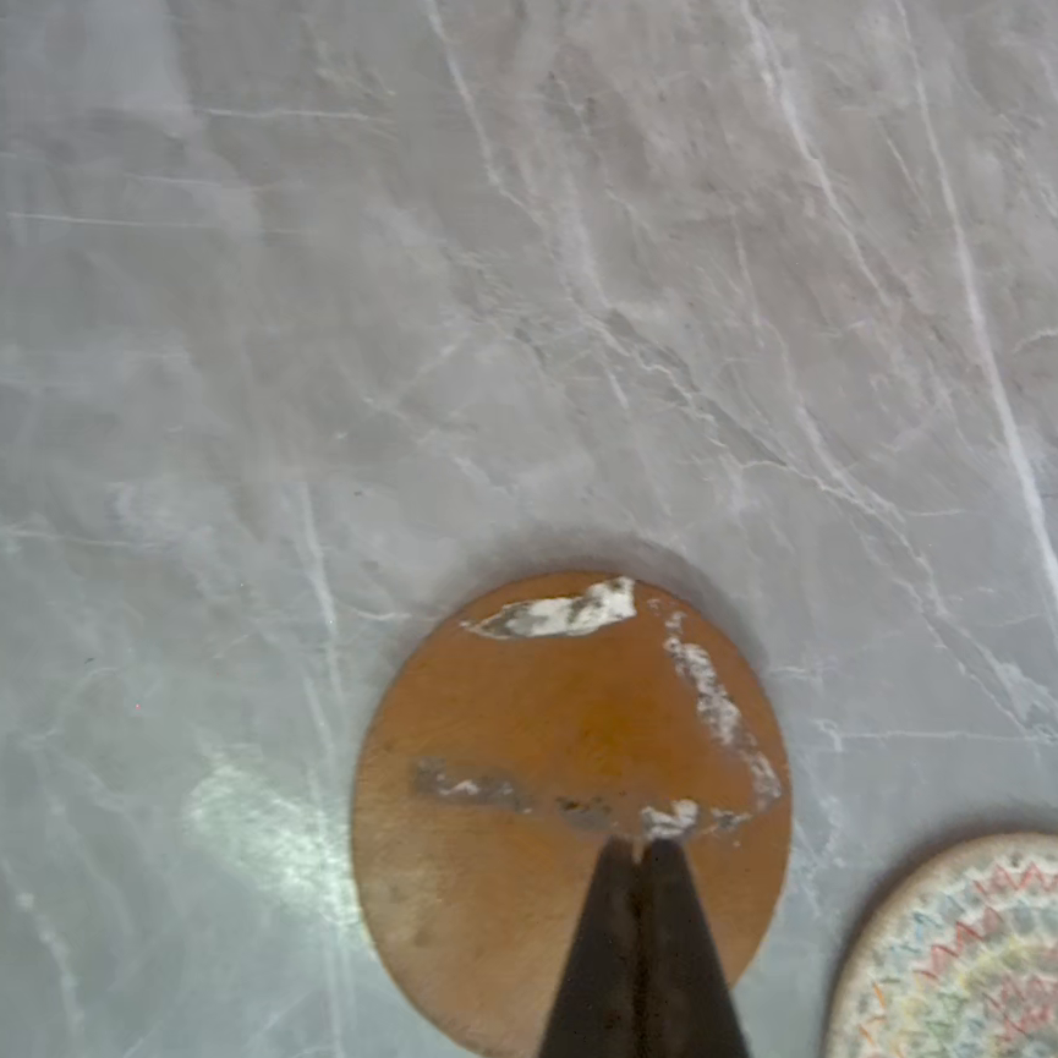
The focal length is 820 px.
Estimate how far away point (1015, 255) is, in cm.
25.1
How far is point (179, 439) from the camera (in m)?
0.22
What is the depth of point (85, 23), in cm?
24.3
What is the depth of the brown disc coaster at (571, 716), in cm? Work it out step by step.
Actual span ~ 11.1 cm
Opposite edges: (356, 890), (776, 719)
Span in the image = sqrt((776 - 356)**2 + (890 - 719)**2) = 453 px
Depth = focal length * actual span / span in the image = 820 * 11.1 / 453 = 20.1 cm
